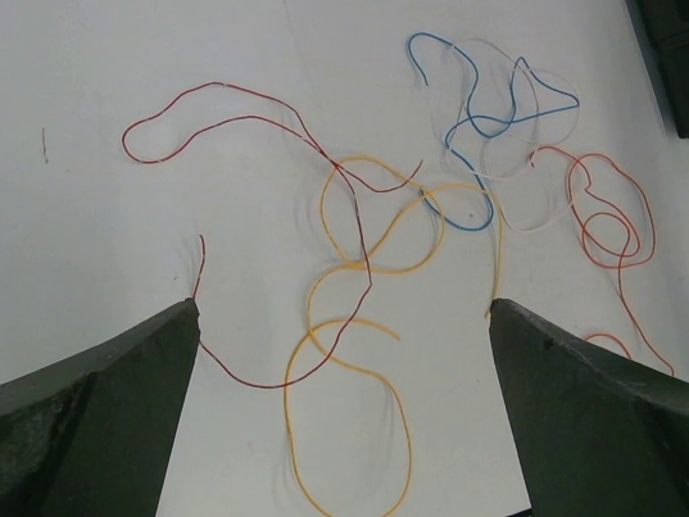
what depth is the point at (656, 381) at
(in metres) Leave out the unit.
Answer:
0.085
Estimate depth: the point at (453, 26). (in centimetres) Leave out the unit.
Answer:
49.0
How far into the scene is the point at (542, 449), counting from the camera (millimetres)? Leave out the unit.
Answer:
110
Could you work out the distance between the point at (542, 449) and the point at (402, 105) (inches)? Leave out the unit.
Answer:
15.0
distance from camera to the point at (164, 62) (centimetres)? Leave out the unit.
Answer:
37.3
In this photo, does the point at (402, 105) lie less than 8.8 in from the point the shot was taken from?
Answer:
nope
